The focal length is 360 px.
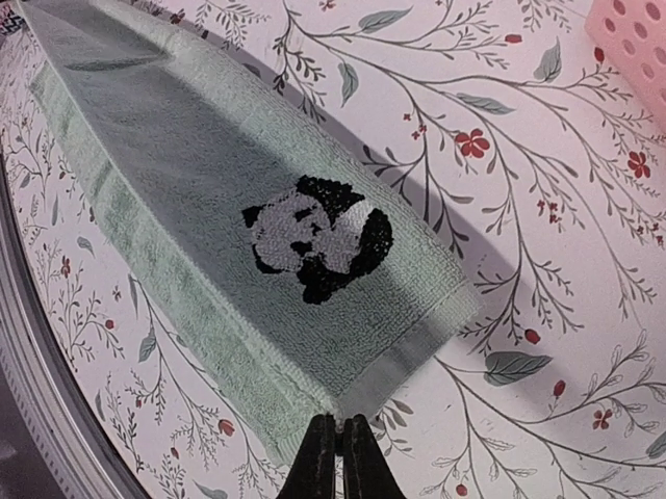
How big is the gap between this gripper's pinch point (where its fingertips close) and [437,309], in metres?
0.062

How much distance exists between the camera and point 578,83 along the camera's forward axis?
138mm

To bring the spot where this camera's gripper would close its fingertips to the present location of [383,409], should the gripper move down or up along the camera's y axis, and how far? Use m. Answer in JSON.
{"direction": "down", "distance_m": 0.027}

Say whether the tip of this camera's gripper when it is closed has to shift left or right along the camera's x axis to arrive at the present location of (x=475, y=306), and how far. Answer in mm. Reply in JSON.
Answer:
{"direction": "right", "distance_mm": 55}

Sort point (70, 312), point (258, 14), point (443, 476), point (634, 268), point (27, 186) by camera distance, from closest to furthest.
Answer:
1. point (634, 268)
2. point (443, 476)
3. point (258, 14)
4. point (70, 312)
5. point (27, 186)

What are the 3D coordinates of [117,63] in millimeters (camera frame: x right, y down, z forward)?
(-162, -136, 205)

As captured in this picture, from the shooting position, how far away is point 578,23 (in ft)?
0.451

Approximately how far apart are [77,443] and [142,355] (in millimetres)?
159

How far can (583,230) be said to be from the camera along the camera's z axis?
137 millimetres

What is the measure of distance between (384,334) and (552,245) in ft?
0.286

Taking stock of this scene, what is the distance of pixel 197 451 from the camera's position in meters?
0.191

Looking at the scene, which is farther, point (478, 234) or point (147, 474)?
point (147, 474)

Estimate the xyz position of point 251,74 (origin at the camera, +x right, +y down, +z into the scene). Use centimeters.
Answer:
(-4.8, -10.0, 18.5)

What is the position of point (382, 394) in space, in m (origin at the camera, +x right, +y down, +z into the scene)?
(0.019, 0.059, 0.133)

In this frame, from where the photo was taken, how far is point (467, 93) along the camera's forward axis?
15.6 centimetres

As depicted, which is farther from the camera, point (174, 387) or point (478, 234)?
point (174, 387)

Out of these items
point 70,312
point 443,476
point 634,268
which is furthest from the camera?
point 70,312

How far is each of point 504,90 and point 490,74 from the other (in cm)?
1.1

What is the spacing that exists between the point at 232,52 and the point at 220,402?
21.9 cm

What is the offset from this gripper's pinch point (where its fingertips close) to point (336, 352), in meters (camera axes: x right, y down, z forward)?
(-0.001, -0.012, 0.036)

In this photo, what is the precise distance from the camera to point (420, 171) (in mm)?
162

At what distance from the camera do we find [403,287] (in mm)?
136

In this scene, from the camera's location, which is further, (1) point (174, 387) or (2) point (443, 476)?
(1) point (174, 387)

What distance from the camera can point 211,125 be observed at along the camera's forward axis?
0.594 ft

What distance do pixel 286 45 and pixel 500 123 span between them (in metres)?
0.131

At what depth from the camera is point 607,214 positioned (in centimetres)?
13.3

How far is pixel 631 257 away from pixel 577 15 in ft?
0.448
